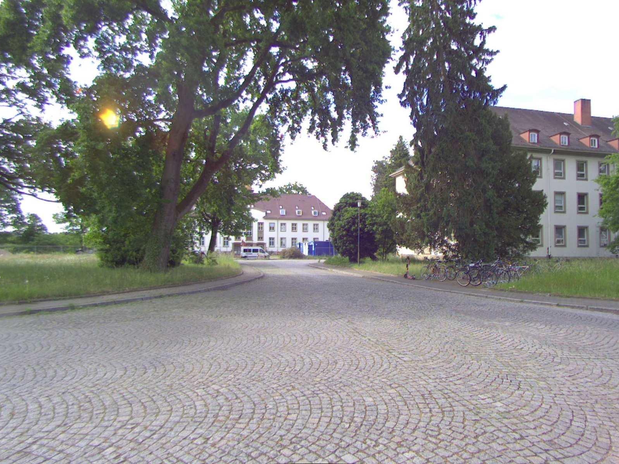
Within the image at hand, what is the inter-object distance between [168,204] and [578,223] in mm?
42442

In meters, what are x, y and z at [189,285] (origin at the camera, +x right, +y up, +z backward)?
(-4.92, -2.11, -15.75)

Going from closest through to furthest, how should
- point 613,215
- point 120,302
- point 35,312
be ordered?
point 35,312, point 120,302, point 613,215

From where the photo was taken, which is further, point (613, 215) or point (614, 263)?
point (613, 215)

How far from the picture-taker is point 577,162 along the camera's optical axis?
4179 centimetres

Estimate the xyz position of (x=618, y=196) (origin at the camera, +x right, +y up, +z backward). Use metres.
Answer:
(22.87, 2.55, -27.65)

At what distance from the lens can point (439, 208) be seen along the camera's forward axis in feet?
84.2

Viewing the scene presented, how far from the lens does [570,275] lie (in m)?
13.9

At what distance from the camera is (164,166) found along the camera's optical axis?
1891 cm

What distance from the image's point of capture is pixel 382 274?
74.1 feet

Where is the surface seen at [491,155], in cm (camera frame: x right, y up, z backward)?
(1273, 517, -2637)

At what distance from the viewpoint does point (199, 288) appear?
50.1 feet

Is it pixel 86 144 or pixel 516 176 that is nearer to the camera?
pixel 86 144

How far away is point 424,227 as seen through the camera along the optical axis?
25.7m

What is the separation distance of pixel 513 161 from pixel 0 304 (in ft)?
96.3

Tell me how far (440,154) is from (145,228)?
19075 millimetres

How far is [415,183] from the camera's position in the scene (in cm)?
2784

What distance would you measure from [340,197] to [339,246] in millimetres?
4688

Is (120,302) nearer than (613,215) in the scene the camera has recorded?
Yes

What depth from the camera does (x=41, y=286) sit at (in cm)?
1205

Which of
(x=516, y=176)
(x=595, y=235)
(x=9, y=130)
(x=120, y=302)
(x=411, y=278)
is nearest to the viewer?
(x=120, y=302)

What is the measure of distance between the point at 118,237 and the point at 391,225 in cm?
2034

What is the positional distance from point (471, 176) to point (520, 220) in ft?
21.7
